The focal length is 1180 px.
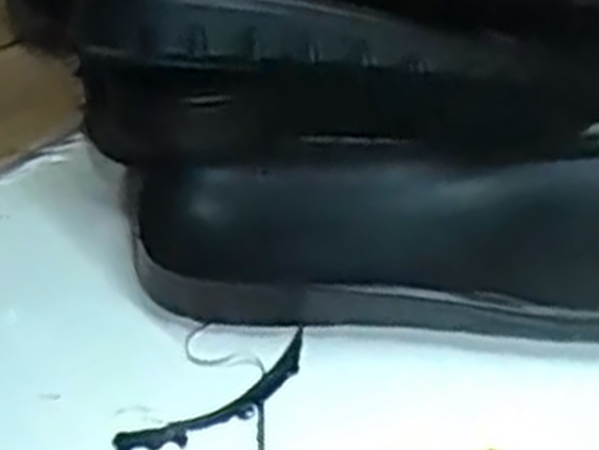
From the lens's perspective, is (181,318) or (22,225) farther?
(22,225)

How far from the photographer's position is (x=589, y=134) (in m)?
0.567

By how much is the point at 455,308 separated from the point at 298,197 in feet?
0.299

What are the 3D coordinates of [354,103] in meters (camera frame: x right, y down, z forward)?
(0.024, -0.053, 0.516)

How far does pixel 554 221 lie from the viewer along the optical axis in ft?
1.776

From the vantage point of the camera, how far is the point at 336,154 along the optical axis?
1.742 ft

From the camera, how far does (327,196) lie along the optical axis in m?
0.534

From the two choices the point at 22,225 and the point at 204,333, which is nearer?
the point at 204,333

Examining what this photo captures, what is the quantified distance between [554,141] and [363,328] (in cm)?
13.3

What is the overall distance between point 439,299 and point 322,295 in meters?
0.047

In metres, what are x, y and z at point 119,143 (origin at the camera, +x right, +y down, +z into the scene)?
(-0.085, -0.039, 0.558)

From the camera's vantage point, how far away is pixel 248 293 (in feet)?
1.615

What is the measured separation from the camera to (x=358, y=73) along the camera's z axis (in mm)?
506

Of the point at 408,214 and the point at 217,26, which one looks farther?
the point at 408,214

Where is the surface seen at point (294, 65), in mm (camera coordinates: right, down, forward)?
(-2, -67, 496)

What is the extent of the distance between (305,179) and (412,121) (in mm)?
54

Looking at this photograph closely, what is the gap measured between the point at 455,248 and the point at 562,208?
0.051 m

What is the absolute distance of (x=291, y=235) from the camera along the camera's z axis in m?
0.534

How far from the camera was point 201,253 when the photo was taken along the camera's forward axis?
1.733 ft

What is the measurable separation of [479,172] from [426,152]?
27mm

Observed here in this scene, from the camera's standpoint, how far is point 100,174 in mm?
569
